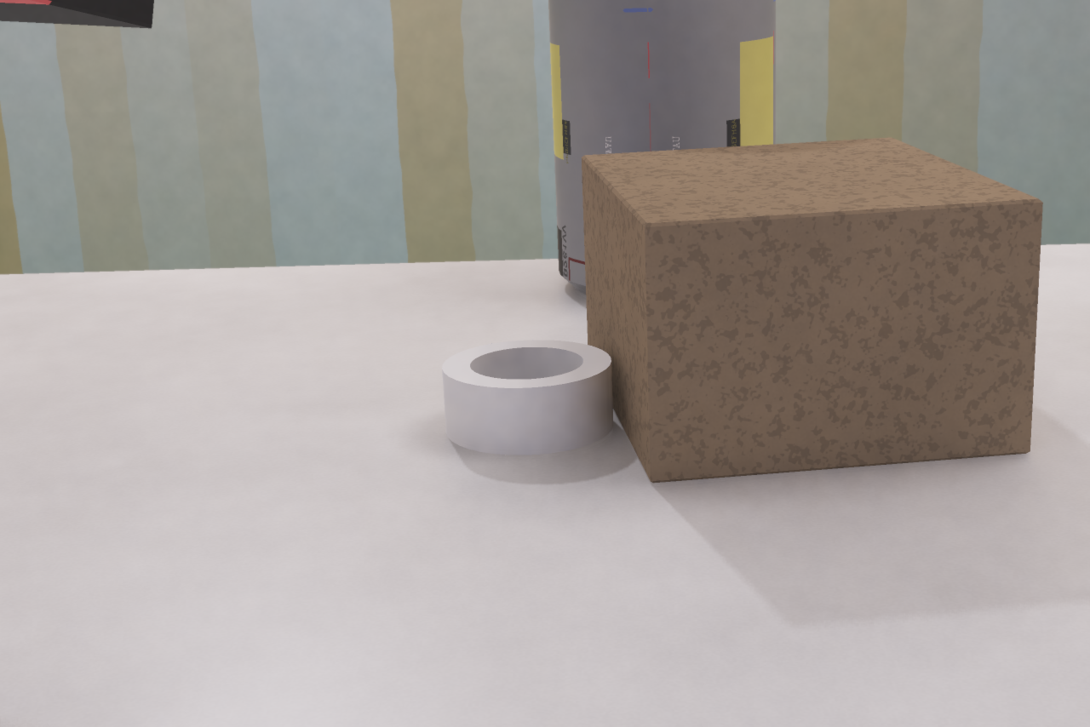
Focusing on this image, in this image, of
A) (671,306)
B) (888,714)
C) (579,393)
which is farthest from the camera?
(579,393)

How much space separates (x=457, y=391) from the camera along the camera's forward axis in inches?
16.57

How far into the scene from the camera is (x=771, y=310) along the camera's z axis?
382 mm

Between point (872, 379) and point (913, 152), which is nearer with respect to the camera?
point (872, 379)

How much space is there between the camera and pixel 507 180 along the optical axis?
11.946 ft

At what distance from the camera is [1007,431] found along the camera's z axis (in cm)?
39.9

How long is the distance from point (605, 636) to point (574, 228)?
0.282m

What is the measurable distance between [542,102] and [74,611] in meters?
3.311

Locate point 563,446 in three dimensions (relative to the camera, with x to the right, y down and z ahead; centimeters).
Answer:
(0.5, 2.2, 41.8)

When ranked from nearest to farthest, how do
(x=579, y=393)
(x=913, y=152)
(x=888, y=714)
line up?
1. (x=888, y=714)
2. (x=579, y=393)
3. (x=913, y=152)

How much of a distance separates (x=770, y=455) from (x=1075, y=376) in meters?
0.125

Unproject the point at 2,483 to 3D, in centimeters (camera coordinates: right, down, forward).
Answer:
(-14.5, 3.2, 41.2)

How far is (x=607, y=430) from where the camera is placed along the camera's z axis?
1.409 feet

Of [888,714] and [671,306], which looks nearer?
[888,714]

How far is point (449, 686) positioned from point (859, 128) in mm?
3327

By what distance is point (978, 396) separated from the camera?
0.395 meters

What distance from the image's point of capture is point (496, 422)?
0.415 meters

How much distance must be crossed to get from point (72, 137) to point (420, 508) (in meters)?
3.620

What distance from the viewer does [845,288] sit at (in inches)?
15.07

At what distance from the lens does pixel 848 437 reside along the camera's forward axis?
0.394m

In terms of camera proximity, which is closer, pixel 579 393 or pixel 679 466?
pixel 679 466

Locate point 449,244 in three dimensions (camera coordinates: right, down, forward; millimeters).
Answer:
(-230, -285, 3707)

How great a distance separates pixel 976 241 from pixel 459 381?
0.140 m
